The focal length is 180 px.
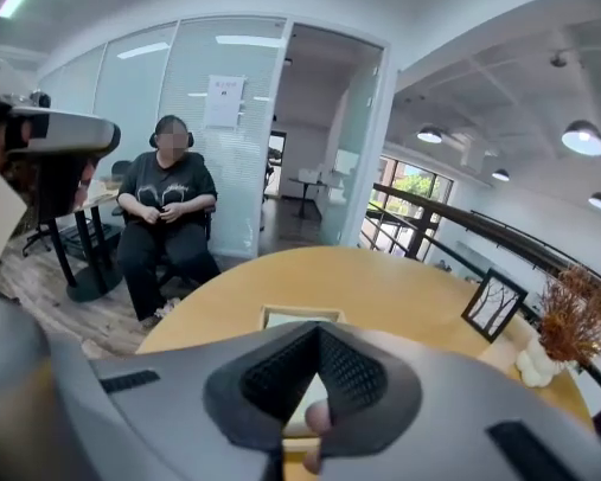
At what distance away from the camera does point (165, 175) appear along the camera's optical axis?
84.9 centimetres

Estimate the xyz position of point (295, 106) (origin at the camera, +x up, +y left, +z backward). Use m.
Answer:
(2.875, 0.151, -3.271)

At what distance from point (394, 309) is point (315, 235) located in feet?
7.560

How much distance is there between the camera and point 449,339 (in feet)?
0.903

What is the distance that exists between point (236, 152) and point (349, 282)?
1.417m

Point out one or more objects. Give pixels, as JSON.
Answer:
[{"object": "container", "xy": [302, 319]}]

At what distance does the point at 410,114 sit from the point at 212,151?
4.226 m

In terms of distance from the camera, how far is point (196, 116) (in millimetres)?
1208

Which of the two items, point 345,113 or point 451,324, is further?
point 345,113

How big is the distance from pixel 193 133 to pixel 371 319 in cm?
176.8

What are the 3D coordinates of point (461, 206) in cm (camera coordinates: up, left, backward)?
(101.5, -486.4, -412.4)

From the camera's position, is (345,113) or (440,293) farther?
(345,113)

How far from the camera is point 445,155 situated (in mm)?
3465

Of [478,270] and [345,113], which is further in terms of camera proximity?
[345,113]

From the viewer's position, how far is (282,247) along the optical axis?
85.15 inches

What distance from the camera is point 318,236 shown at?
2601mm

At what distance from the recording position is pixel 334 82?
2.939m

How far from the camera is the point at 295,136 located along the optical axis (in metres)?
3.721
